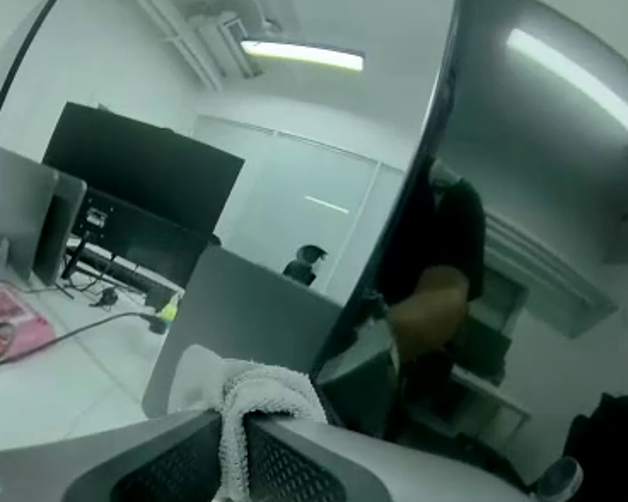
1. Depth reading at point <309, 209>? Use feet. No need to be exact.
9
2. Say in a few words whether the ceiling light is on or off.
Switched on
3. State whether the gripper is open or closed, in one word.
Closed
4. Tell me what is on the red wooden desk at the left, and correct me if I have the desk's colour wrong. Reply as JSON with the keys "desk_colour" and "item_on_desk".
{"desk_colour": "white", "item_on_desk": "a pink object"}
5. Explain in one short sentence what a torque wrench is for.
It tightens a bolt or nut to a chosen torque.
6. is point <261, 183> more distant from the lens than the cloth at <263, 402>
Yes
